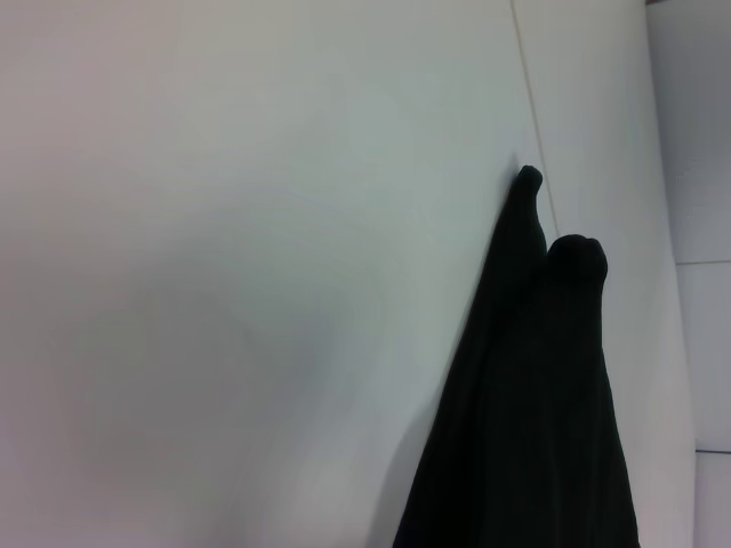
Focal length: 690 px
> Is pixel <119, 344> out past 0.058 m from the camera?
Yes.
> please estimate depth for pixel <527, 159>
Answer in m. Number only.
0.354
> What's the z-distance of pixel <475, 119> from the camera? Answer in m. Number only.
0.286
> Between pixel <142, 296> and pixel <667, 103>, what's the distance? Answer in m. Number only.
0.905
